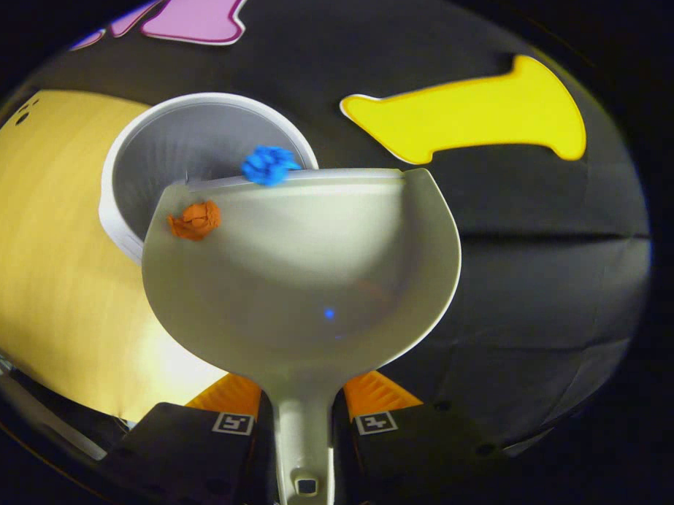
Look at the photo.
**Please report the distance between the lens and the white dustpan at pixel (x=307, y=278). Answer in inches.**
6.5in.

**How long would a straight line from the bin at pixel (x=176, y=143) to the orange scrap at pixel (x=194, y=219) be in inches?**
5.9in.

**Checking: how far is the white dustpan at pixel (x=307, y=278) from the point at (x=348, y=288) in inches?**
1.2in.

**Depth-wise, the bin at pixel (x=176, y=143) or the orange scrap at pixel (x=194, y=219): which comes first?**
The orange scrap.

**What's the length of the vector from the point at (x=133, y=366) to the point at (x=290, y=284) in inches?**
15.8in.

